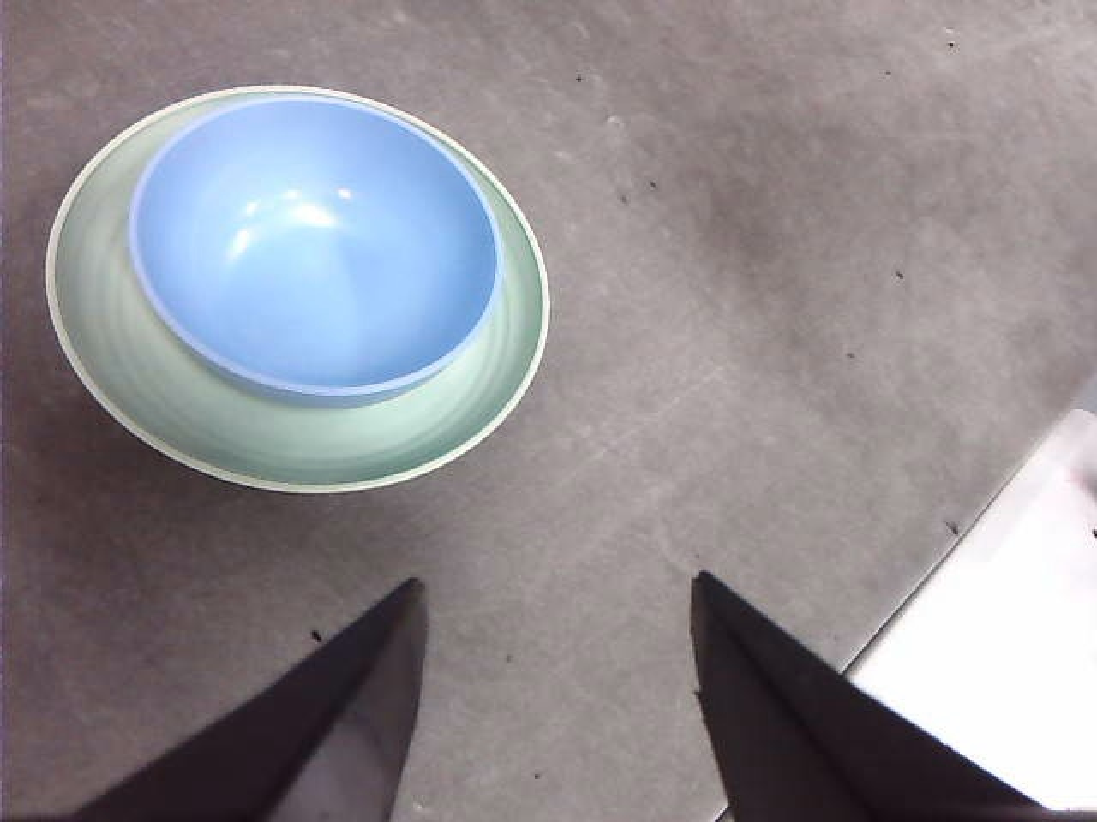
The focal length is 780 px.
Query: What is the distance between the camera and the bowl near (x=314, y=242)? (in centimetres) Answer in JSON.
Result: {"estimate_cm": 35.4}
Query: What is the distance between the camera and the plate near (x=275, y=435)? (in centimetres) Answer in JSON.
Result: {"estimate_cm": 30.9}
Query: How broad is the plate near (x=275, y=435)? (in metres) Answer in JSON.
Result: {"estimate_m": 0.199}
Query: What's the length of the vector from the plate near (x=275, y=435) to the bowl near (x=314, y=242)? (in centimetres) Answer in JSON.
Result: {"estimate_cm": 9.8}
